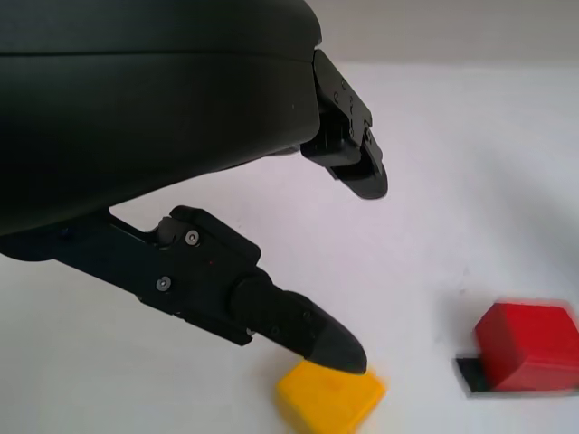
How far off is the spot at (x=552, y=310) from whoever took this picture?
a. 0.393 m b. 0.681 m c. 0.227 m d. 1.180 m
c
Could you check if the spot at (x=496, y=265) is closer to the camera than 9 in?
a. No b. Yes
a
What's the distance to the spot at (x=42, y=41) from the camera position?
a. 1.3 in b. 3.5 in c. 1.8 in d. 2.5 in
c
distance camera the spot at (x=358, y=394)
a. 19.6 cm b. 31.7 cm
a
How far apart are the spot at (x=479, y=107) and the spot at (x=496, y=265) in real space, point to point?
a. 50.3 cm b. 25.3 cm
b
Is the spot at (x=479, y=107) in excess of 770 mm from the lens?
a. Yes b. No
b
